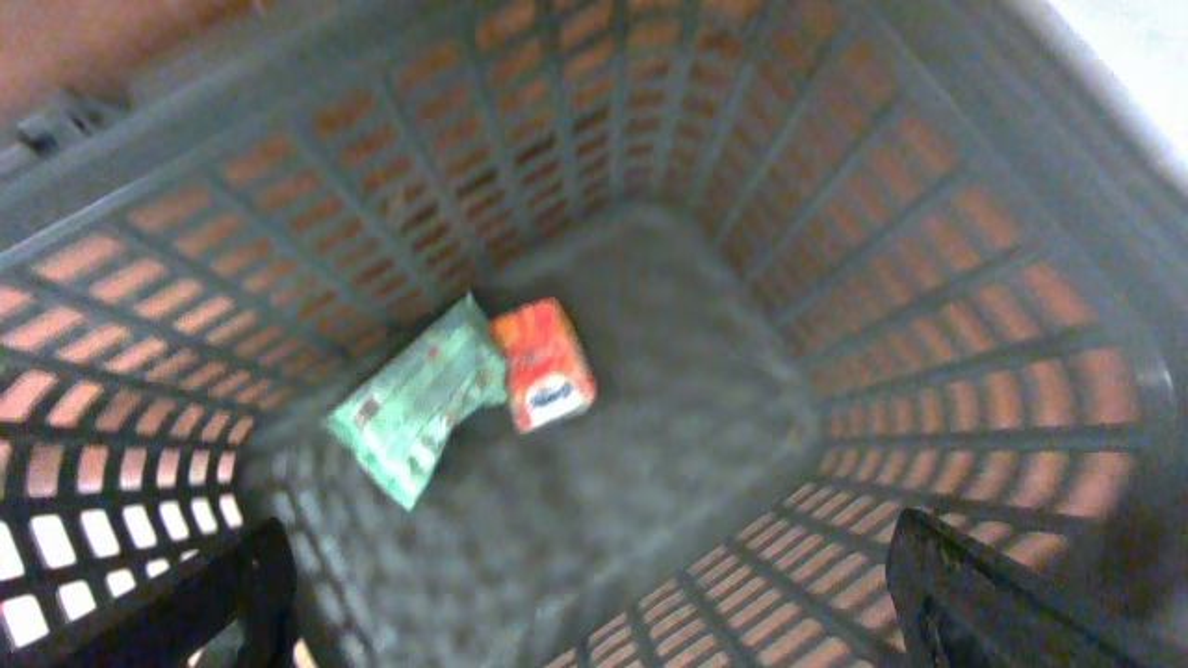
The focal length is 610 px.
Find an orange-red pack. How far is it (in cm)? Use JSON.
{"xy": [550, 381], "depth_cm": 38.2}
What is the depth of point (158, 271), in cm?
23.8
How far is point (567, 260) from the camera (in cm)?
42.2
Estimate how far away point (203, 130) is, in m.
0.193
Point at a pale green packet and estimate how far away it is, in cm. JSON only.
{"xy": [439, 381], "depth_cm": 37.3}
